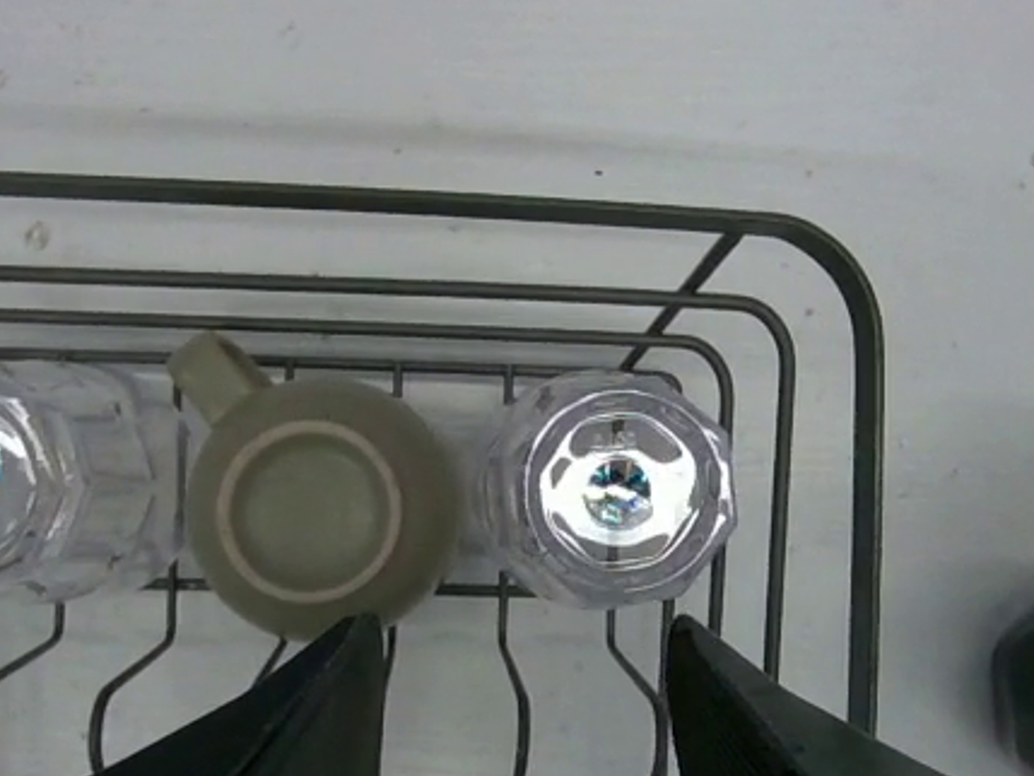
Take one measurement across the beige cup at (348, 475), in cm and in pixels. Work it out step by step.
Real span ≈ 6.0 cm
Edge pixels: (185, 493), (451, 464)
Span in pixels = √((451 - 185)² + (493 - 464)²) = 268 px
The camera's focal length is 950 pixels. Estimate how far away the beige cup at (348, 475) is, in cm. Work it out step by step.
Depth = focal length × real span / span in pixels = 950 × 6.0 / 268 = 21.3 cm
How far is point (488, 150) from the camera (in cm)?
28.3
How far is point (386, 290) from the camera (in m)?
0.250
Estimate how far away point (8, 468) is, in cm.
18.8
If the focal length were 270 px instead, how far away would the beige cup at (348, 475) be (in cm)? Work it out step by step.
Depth = focal length × real span / span in pixels = 270 × 6.0 / 268 = 6.0 cm
